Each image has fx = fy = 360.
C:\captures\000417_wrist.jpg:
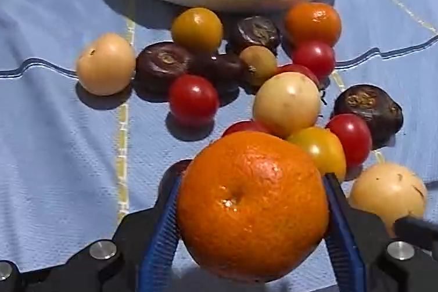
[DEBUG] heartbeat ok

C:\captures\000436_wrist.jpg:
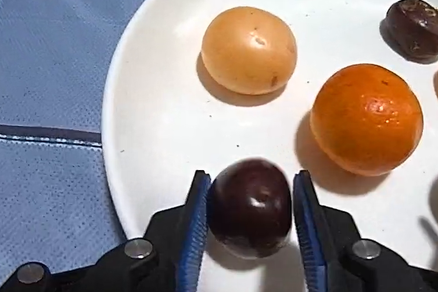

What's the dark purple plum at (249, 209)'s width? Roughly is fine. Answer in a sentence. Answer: I'd estimate 26 mm.
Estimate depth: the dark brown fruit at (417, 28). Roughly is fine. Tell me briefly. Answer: Roughly 188 mm.
